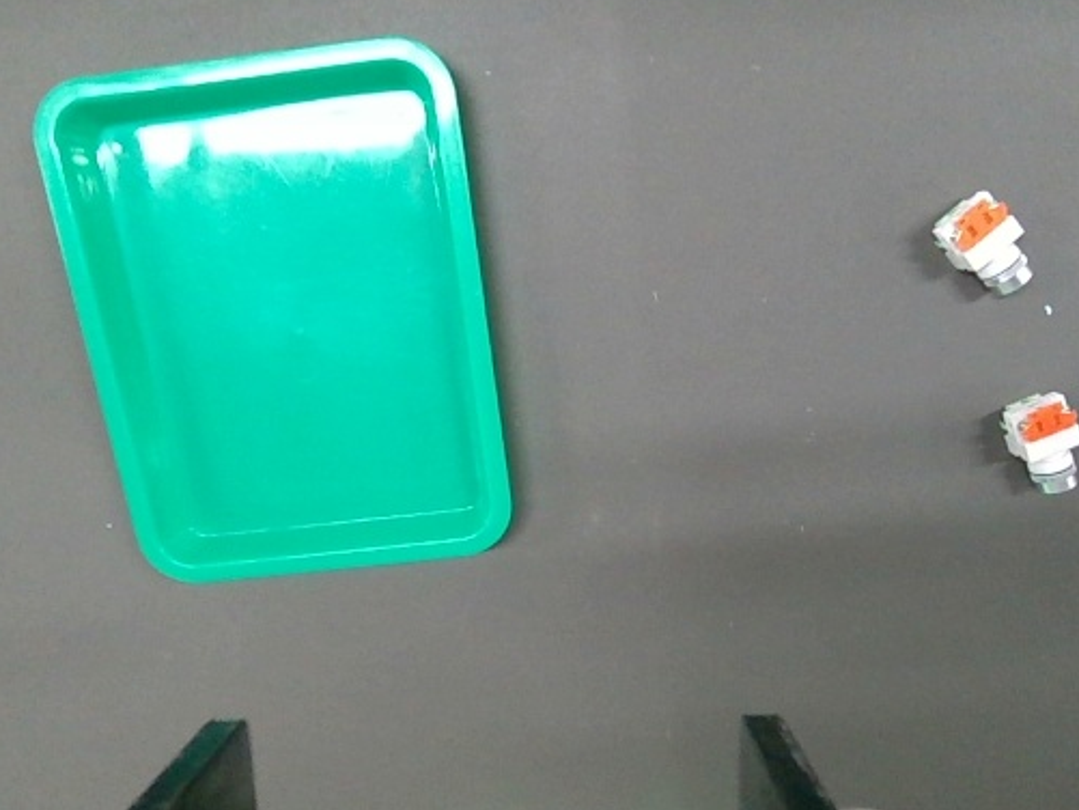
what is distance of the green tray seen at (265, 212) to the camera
The depth is 54.7 cm.
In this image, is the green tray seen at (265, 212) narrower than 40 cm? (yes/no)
Yes.
